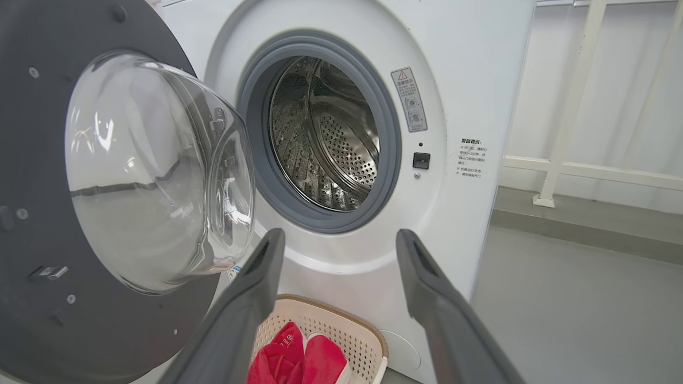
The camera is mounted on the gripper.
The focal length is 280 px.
Input: i need the depth for the surface at (337, 46)
Measure in m. Answer in JSON.
Output: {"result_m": 0.371}
Input: Which object has the greater depth, the surface at (593, 252) or the surface at (539, 311)? Answer in JSON.
Output: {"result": "surface at (593, 252)"}
Input: Depth ordering question: the surface at (548, 187) in front of the surface at (347, 368) relative to the camera? Answer in JSON.
Output: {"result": false}
Input: Distance, the surface at (353, 342) to the surface at (473, 128)? Measure in m. Answer in JSON.
Output: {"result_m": 0.426}
